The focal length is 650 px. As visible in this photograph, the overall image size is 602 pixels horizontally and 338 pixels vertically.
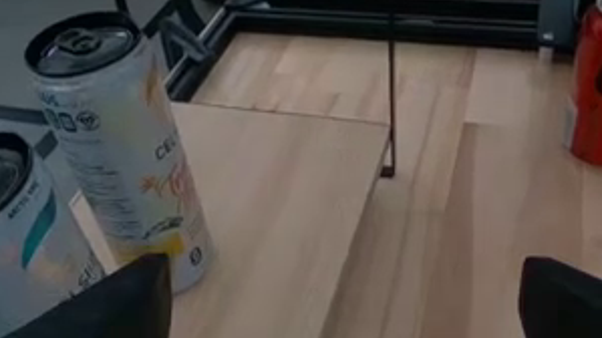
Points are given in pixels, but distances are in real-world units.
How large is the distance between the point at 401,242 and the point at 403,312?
0.059 meters

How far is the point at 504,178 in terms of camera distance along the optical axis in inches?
19.15

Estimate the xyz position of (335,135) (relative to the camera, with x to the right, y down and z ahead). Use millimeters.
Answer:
(25, -24, 472)

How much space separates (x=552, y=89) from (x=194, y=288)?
1.183 feet

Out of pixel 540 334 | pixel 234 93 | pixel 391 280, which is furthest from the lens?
pixel 234 93

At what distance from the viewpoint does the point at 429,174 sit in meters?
0.499

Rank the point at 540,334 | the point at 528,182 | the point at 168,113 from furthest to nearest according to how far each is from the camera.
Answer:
the point at 528,182
the point at 168,113
the point at 540,334

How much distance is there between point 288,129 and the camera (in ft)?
1.588

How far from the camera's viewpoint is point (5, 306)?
9.34 inches

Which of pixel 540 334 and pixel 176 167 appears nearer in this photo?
pixel 540 334

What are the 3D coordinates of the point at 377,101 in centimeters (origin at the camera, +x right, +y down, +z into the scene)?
(6.8, -5.9, 57.7)

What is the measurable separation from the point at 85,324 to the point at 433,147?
46.6 cm

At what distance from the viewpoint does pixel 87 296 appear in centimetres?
8.5

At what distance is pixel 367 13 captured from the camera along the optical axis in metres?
0.678

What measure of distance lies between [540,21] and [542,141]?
0.149 meters

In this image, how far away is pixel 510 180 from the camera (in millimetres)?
484

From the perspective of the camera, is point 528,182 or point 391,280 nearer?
point 391,280

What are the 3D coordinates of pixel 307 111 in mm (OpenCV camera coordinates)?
(6, -50, 577)

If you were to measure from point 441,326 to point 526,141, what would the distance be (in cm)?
19.1

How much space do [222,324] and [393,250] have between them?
14.0 centimetres

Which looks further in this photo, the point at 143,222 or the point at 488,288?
the point at 488,288

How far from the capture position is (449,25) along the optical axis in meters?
0.631

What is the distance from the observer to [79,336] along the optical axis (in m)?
0.072
